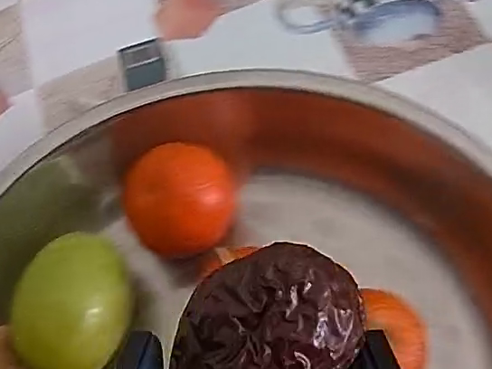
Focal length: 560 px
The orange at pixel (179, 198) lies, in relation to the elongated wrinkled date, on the left side of it in the image.
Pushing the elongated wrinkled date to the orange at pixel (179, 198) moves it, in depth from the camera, farther
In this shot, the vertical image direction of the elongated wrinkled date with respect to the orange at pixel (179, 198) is down.
